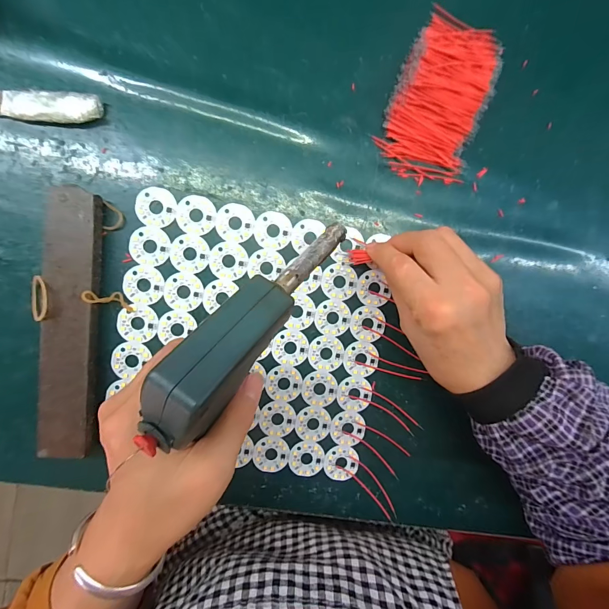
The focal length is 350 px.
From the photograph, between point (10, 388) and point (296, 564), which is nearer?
point (296, 564)

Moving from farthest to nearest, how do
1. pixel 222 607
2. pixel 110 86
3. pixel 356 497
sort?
pixel 356 497 > pixel 110 86 > pixel 222 607

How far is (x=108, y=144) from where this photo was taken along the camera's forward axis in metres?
0.268

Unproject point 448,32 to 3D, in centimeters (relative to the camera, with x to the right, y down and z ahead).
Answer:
(11.6, -22.0, 28.1)

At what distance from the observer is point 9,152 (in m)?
0.262

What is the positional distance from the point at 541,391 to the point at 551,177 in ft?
0.627

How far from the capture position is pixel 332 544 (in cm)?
26.4

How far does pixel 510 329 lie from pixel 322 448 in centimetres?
20.2

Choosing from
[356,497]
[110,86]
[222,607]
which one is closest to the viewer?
[222,607]

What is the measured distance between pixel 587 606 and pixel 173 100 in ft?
1.601

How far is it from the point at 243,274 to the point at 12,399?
0.663 ft

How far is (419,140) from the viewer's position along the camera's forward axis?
0.934 feet

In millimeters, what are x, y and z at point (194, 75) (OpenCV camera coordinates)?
(-85, -178, 270)

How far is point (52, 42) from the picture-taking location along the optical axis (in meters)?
0.258

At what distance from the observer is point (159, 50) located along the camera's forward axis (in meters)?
0.267

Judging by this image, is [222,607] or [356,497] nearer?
[222,607]

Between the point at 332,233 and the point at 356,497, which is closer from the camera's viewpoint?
the point at 332,233

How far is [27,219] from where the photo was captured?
265 mm

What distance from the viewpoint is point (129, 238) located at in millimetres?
272

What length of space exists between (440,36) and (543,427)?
1.002 ft

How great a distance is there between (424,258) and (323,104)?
0.500 ft

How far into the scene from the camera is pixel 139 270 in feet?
0.900

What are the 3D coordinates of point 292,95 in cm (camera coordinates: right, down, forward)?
(-1.0, -16.8, 27.9)
